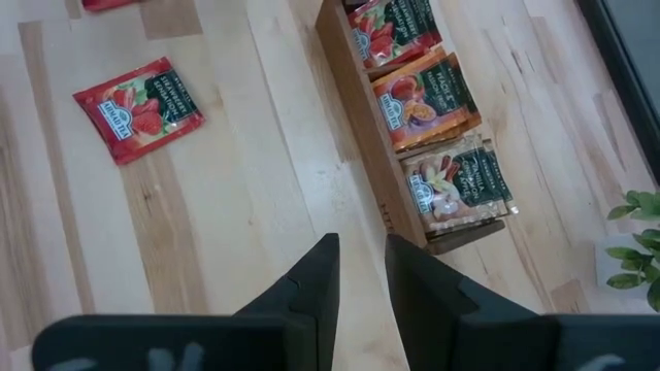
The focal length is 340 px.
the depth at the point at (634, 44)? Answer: Looks like 43.4 centimeters.
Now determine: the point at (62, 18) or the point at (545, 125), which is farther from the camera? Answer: The farther one is the point at (545, 125).
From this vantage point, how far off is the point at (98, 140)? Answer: Around 25.6 centimeters.
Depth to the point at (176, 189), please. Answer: Depth: 26.6 centimeters.
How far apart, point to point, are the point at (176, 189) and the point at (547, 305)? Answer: About 37.4 centimeters, straight-line.
